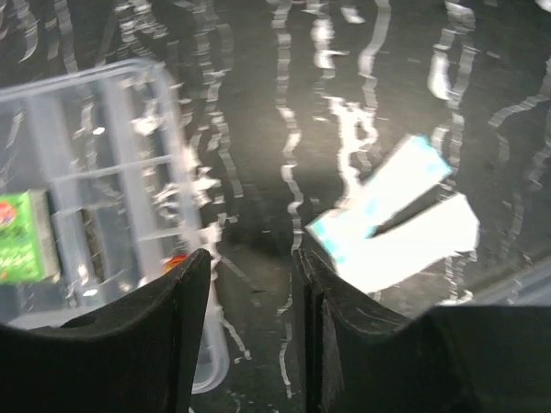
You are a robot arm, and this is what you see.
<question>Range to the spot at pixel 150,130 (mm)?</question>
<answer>233mm</answer>
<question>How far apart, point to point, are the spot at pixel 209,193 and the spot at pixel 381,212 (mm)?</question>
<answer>108mm</answer>
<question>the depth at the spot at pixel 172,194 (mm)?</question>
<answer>236mm</answer>
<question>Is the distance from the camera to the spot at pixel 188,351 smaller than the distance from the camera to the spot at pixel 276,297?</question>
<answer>yes</answer>
